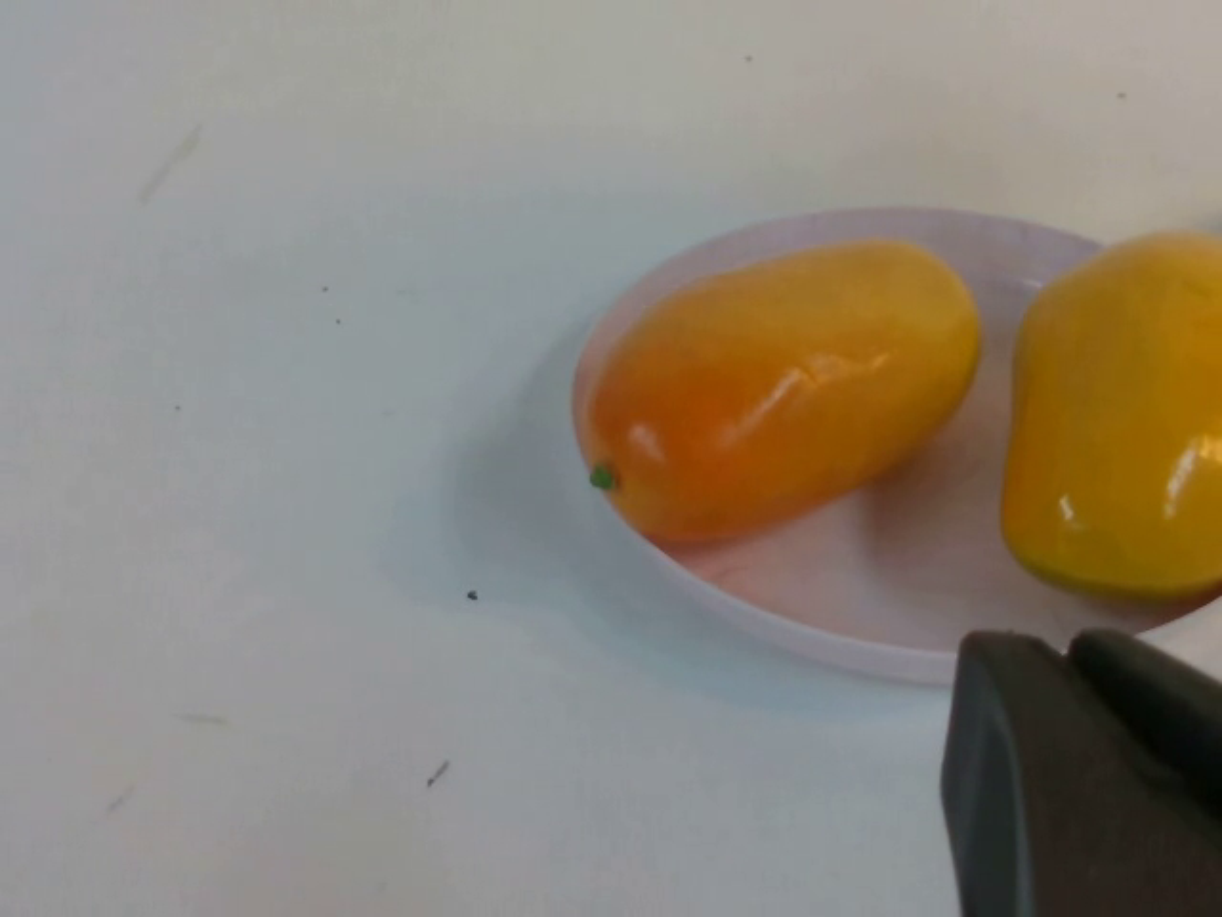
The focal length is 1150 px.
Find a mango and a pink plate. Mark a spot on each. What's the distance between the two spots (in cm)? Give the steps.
Mango: at (795, 373), depth ≈ 26.4 cm
Pink plate: at (871, 583), depth ≈ 28.4 cm
Difference across the image ≈ 5.5 cm
Depth difference = 28.4 − 26.4 = 2.0 cm
Straight-line distance = √(difference across the image² + depth difference²) = √(5.5² + 2.0²) = 5.9 cm
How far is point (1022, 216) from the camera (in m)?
0.400
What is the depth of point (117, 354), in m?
0.386
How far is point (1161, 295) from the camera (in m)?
0.260
